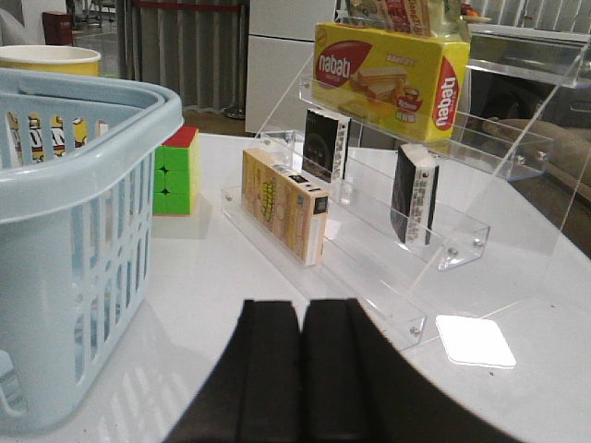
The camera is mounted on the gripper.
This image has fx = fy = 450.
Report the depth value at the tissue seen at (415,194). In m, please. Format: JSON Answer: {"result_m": 0.374}
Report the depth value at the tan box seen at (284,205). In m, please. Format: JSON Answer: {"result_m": 0.491}
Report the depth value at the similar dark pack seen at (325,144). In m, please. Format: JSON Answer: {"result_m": 0.499}
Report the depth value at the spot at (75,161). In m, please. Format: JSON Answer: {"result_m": 0.206}
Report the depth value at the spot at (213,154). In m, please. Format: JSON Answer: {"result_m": 0.788}
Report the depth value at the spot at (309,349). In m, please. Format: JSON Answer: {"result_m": 0.093}
